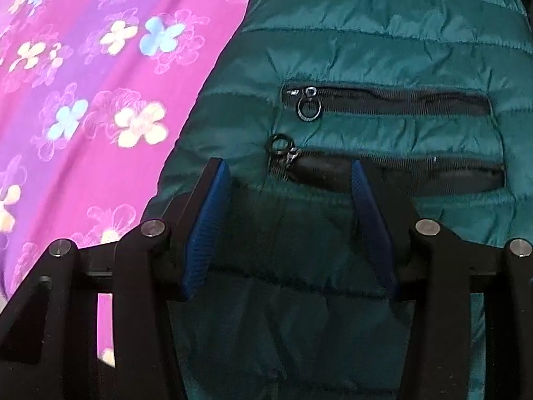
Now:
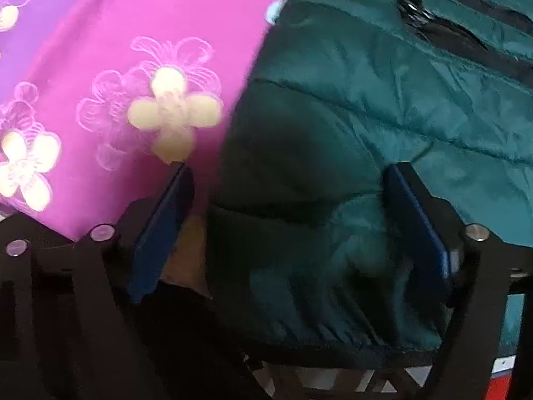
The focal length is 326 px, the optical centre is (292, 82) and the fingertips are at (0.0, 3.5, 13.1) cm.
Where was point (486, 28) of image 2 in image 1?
[390, 134]
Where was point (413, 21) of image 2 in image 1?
[280, 165]
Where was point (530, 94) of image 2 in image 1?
[452, 206]
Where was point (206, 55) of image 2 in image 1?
[132, 218]
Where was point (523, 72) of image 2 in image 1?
[443, 177]
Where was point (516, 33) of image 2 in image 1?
[441, 120]
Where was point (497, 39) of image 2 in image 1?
[406, 144]
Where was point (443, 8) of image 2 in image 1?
[327, 131]
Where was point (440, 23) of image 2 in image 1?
[313, 158]
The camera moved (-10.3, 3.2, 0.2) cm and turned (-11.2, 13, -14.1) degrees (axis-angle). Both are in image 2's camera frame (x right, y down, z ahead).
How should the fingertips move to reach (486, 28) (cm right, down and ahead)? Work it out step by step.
Match in image 1: (390, 134)
Lens distortion: too large to triangulate
Depth by eye ≈ 16.0 cm
Right of the camera ≈ 11.0 cm
Down from the camera ≈ -3.1 cm
Offset = (right, down, depth) - fingertips = (11.0, -3.1, 16.0) - (0.0, 3.5, 13.1) = (11.0, -6.6, 2.9) cm
Would the fingertips close on that exact spot? no
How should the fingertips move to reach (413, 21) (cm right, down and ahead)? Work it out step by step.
Match in image 1: (280, 165)
Lens distortion: small
Corrected for the turn = (280, 165) rotated by (11.2, -13, 14.1) degrees = (193, 87)
Parallax in x = 193 - 413 = -220 px
Pixels from centre = 193 - 292 = -99 px
Depth = (focal length × move right - pixels from centre × move ahead) / parallax = (326 × (-10.3) - (-99) × 0.2) / (-220) = (-3357.8 - (-19.8)) / (-220) = -3338 / (-220) = 15.2 cm
Right of the camera ≈ 6.0 cm
Down from the camera ≈ -3.0 cm
Offset = (right, down, depth) - fingertips = (6.0, -3.0, 15.2) - (0.0, 3.5, 13.1) = (6.0, -6.5, 2.1) cm
Would the fingertips close on that exact spot? no
